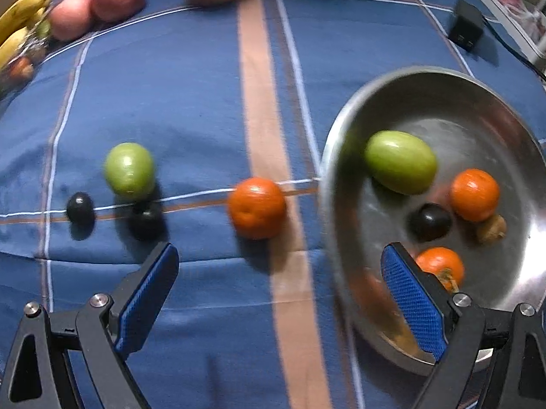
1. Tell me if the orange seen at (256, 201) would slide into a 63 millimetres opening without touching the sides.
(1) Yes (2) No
1
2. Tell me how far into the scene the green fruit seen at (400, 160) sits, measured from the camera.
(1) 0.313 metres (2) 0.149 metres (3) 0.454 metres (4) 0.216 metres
2
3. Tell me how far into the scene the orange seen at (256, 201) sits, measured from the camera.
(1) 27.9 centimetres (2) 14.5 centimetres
2
